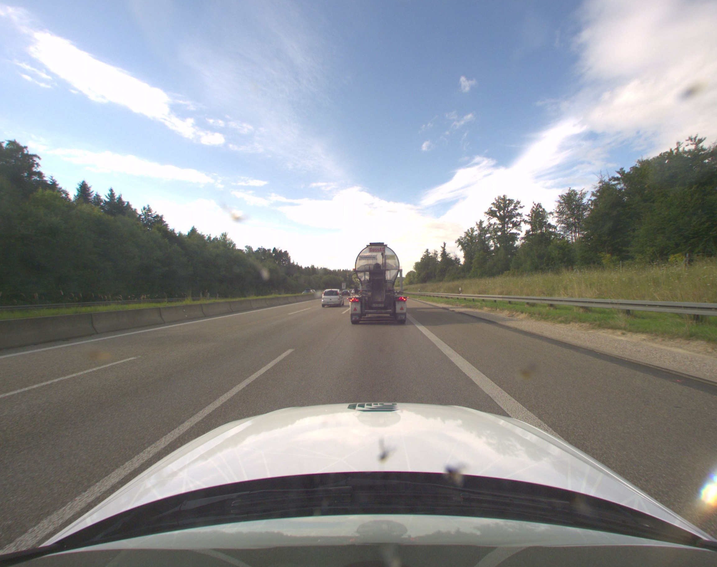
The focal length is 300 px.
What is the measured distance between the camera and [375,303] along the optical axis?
42.0 ft

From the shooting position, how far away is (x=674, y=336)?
7.03 meters

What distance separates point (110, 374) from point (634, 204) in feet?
208

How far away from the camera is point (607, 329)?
29.4 ft

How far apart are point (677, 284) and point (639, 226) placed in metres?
39.6

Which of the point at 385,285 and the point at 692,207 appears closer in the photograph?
the point at 385,285

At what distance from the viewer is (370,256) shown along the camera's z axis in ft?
43.9

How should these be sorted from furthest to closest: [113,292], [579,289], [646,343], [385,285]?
1. [113,292]
2. [579,289]
3. [385,285]
4. [646,343]

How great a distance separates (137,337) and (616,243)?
56383mm

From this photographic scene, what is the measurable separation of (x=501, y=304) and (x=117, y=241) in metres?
49.5

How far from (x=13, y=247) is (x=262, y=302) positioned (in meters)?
23.8

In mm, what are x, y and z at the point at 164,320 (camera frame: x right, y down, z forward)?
(-9589, 1818, 15269)

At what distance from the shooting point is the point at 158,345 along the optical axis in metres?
8.94

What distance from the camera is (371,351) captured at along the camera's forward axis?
7217 mm

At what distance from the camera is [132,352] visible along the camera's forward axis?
7.97 metres

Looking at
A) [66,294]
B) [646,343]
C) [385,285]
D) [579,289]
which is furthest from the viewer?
[66,294]

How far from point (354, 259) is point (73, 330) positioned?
10399mm

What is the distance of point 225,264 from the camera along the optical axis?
215ft

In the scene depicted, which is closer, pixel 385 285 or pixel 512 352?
pixel 512 352

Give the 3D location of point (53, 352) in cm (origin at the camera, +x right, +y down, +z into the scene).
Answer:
(-809, 181, 824)

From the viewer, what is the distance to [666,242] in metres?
32.0

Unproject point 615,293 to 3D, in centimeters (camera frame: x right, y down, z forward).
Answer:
(1173, 45, 1332)

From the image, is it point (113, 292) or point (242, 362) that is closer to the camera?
point (242, 362)
